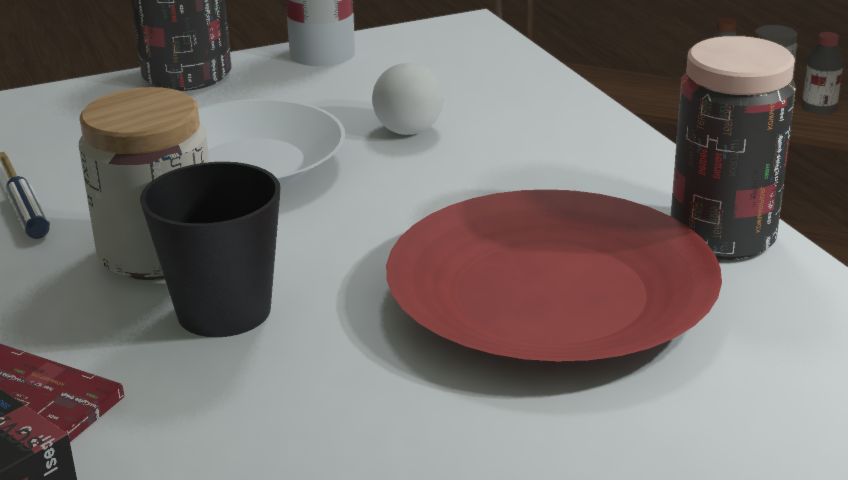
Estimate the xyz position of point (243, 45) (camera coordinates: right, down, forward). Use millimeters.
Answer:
(-428, -461, 3158)

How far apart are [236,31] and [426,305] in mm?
2528

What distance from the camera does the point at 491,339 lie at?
2.595 feet

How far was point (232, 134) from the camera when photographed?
1.06 meters

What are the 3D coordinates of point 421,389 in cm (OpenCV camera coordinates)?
(-0.1, 8.6, 76.5)

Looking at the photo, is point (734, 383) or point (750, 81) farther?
point (750, 81)

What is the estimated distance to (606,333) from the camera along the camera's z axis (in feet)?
2.64

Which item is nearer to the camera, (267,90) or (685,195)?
(685,195)

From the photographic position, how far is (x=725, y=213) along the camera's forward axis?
861 millimetres

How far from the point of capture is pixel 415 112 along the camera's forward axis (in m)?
1.03

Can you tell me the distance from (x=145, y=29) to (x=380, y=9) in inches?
89.20

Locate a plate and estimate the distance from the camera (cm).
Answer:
(553, 275), 86.4 cm

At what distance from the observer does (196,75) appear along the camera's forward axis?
1143mm

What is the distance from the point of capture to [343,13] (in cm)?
118.2

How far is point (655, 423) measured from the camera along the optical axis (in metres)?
0.73

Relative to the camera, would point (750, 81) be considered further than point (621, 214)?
No

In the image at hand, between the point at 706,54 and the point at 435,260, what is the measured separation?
217mm

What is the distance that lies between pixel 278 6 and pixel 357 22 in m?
0.24

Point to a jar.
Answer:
(733, 143)
